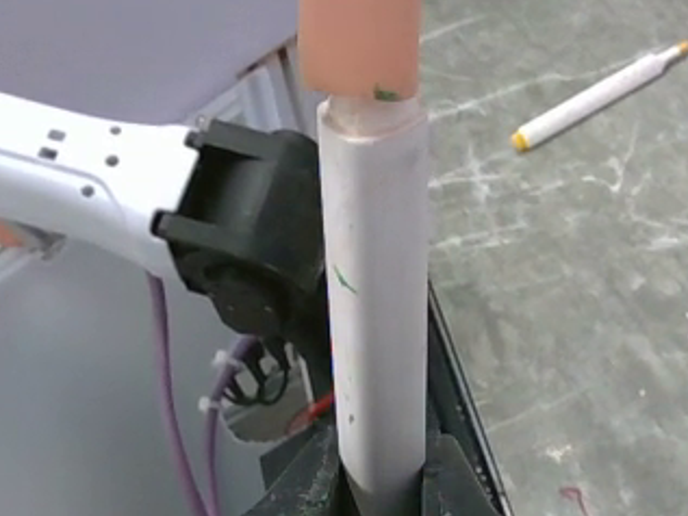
* **distance camera to the surface at 163,61 (metres):** 0.71
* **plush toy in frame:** No.
* **white pen position in the image:** 367,287
* **the surface at 621,239 camera depth (metres):** 0.44
